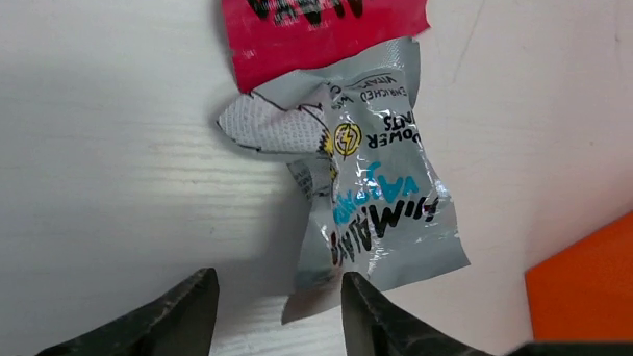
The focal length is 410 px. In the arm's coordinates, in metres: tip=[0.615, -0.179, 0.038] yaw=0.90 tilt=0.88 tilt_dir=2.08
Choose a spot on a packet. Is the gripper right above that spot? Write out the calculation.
Packet: at (286, 26)
Where the gripper would land: (266, 274)
Offset right in the image ~ 0.001 m
Offset up in the image ~ 0.087 m
Image right, in the arm's axes = (cos(yaw), sin(yaw)) = (cos(0.90), sin(0.90)) = (0.622, 0.783)
Image up, in the arm's axes = (-sin(yaw), cos(yaw)) = (-0.783, 0.622)
Move = offset right * image right + offset up * image up = 0.001 * (0.622, 0.783) + 0.087 * (-0.783, 0.622) = (-0.067, 0.055) m
Target = tip + move = (0.615, -0.179) + (-0.067, 0.055) = (0.548, -0.124) m
Length of the move = sqrt((-0.067)**2 + 0.055**2) = 0.087 m
Lined up (within 0.02 m)? 0.087 >= 0.02, so no
